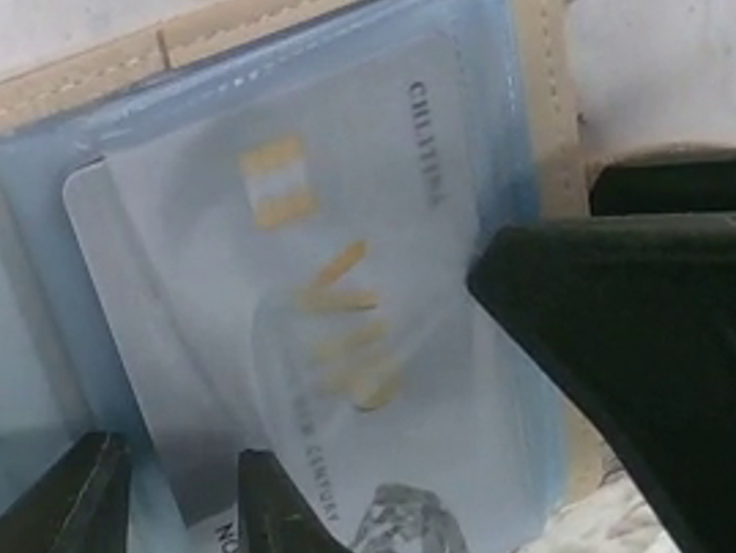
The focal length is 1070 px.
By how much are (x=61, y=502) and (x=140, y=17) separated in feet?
0.20

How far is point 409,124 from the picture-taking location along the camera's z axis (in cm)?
14.9

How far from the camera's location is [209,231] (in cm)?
14.2

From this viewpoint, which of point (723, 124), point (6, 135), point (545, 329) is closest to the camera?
point (6, 135)

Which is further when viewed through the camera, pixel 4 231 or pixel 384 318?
pixel 384 318

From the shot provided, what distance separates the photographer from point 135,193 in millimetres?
136

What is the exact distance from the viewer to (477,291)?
157 mm

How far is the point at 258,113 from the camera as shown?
0.14 metres

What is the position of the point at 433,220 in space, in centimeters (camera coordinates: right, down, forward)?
(0.9, -0.8, 15.5)

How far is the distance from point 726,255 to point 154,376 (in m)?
0.07

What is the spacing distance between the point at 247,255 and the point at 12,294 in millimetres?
32

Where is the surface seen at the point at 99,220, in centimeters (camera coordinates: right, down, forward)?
(-3.4, -0.7, 13.4)

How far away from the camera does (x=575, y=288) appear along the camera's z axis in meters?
0.14

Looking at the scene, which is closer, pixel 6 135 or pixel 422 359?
pixel 6 135

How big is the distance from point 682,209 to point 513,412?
3.9 cm

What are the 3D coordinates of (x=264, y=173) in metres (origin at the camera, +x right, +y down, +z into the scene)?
(-0.014, -0.014, 0.143)

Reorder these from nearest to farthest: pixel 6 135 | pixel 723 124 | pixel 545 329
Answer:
pixel 6 135, pixel 545 329, pixel 723 124

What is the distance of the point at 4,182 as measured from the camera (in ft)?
0.43

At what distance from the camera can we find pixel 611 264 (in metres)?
0.14

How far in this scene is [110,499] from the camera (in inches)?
4.88

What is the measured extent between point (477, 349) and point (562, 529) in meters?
0.06

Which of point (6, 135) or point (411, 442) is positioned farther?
point (411, 442)

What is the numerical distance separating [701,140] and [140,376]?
4.03 inches
